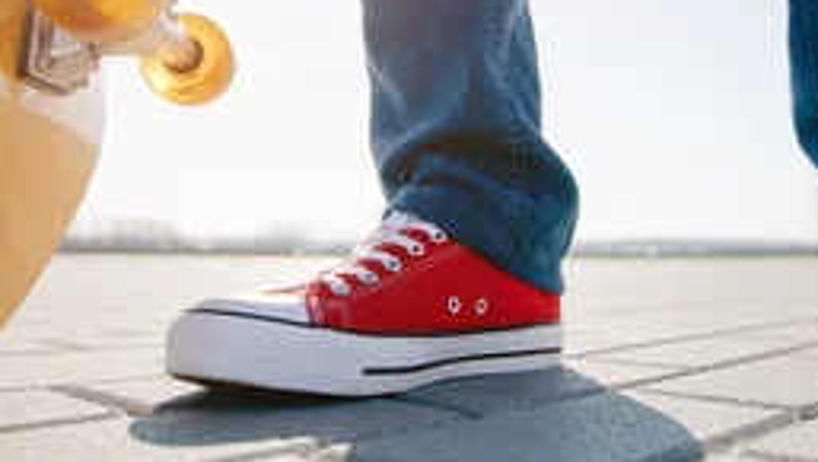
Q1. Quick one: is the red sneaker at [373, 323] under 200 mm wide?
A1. yes

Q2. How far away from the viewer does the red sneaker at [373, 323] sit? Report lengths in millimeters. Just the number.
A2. 746

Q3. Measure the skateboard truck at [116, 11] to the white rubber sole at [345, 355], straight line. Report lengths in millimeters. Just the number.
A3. 261

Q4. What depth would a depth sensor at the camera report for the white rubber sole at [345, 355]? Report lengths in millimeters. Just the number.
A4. 719

